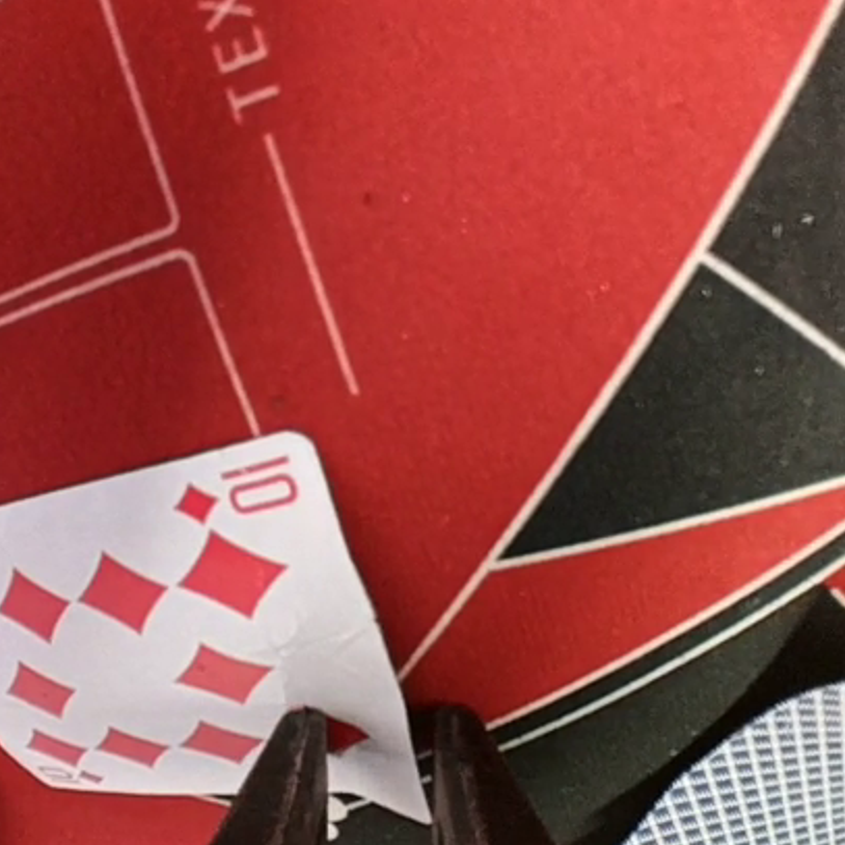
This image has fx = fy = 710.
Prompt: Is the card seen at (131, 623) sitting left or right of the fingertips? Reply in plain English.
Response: In this image, the card seen at (131, 623) sits on the gripper's left.

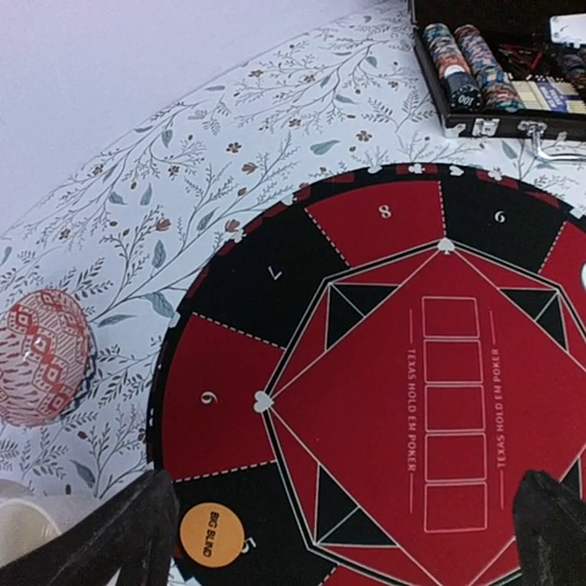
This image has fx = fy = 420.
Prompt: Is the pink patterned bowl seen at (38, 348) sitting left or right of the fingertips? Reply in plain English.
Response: In this image, the pink patterned bowl seen at (38, 348) sits on the gripper's left.

